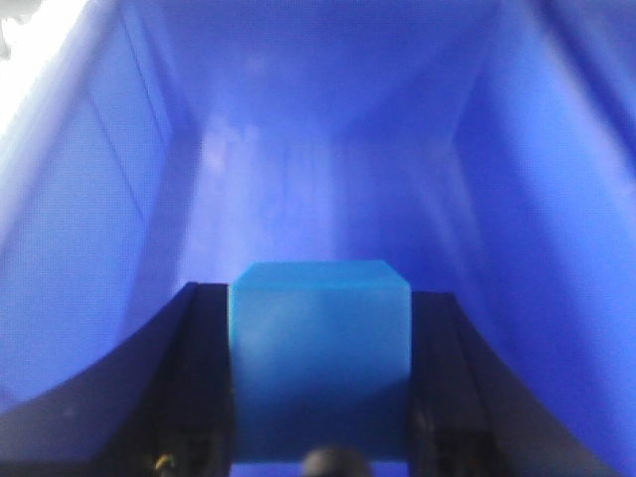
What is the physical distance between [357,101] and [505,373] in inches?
17.33

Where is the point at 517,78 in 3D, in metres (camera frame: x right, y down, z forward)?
(0.169, -0.112, 0.396)

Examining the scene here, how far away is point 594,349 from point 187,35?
394 mm

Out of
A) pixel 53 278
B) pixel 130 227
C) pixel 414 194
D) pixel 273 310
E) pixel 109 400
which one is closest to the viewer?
pixel 109 400

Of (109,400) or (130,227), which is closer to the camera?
(109,400)

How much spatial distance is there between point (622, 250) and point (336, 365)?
240 millimetres

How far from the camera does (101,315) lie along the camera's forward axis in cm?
35.7

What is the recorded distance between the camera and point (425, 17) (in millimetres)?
434

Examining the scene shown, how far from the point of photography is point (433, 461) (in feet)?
0.238

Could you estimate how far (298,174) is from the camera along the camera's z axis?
505mm

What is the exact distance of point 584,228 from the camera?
301 mm

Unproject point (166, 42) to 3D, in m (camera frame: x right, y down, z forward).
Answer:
(-0.125, -0.157, 0.443)

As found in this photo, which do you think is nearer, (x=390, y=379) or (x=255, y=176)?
(x=390, y=379)

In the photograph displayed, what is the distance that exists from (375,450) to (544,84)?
336 mm

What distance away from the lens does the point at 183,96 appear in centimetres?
48.7

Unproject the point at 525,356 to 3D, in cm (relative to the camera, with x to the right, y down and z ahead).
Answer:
(16.6, 10.5, 37.3)

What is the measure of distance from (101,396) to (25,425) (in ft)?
0.034

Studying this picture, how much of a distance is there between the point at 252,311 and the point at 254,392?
15 millimetres

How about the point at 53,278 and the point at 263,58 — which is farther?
the point at 263,58

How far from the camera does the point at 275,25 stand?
43.5cm

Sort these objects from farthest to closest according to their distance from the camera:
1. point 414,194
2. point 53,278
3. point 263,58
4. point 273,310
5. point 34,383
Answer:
point 414,194
point 263,58
point 53,278
point 34,383
point 273,310

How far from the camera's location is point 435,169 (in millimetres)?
518

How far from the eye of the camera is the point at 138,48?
429 millimetres
